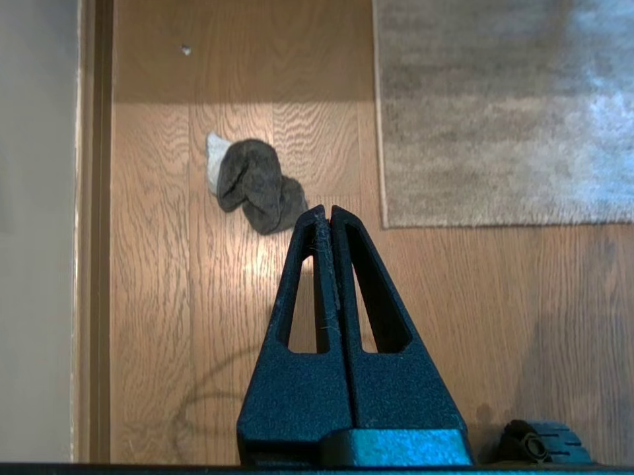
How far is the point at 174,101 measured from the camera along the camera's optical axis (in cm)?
63.7

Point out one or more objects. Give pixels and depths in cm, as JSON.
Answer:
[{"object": "cloth", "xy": [255, 185], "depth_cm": 56.2}]

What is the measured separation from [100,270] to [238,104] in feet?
1.025

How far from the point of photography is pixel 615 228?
26.41 inches

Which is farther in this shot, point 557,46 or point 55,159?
point 557,46

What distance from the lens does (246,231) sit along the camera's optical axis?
0.630 m

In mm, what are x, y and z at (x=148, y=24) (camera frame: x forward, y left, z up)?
(644, 257, 324)

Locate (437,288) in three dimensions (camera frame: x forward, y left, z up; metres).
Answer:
(0.645, -0.176, -0.076)

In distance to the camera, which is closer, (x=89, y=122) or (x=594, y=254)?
(x=89, y=122)

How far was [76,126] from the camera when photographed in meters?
0.546

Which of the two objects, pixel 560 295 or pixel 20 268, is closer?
pixel 20 268

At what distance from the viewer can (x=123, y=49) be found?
2.094 feet

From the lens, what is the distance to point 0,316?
39.2 cm

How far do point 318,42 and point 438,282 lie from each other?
40.3 cm

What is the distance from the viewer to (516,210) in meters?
0.652

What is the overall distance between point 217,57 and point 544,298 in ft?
1.992

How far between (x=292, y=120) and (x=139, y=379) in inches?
17.33

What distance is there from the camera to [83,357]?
0.535 meters
